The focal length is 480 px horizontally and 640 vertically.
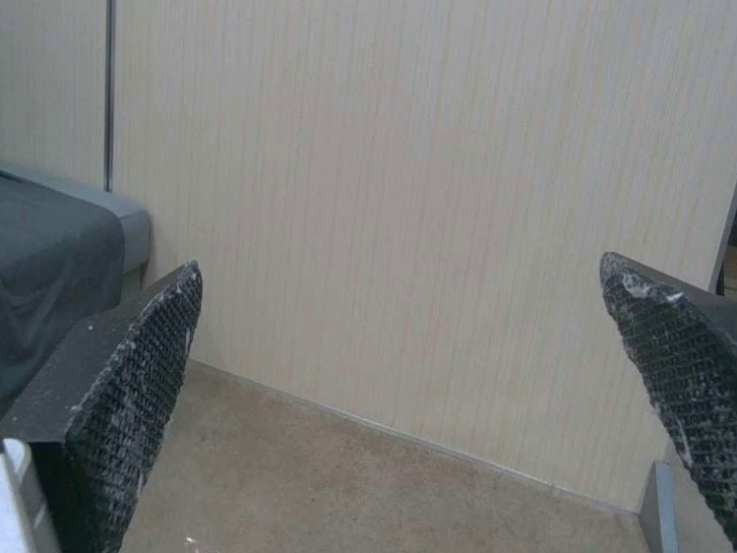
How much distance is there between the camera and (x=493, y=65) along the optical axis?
0.91m

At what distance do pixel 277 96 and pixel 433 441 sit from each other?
67.1 centimetres

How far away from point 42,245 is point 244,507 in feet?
1.65

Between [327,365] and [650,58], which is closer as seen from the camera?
[650,58]

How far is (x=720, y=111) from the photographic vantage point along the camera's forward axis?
2.784ft

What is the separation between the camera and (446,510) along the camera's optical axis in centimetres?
94.4

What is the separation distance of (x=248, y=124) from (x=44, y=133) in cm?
55.1

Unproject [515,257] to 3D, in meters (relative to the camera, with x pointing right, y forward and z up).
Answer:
(0.298, 0.977, 0.029)

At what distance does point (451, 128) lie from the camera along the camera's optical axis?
0.95 meters

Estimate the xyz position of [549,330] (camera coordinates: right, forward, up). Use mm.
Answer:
(372, 991, -83)

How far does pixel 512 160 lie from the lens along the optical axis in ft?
3.09

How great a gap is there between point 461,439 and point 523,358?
0.654ft

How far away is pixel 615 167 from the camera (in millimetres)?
904

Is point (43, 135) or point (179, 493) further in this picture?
point (43, 135)

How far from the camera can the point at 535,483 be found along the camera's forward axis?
1.06 metres

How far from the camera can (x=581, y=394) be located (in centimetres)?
100.4

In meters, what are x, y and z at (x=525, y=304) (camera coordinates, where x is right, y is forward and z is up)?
(0.324, 0.991, -0.043)

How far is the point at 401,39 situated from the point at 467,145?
8.02 inches

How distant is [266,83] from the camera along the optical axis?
1.02m

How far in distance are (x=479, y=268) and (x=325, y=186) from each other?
0.35m

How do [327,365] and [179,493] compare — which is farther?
[327,365]
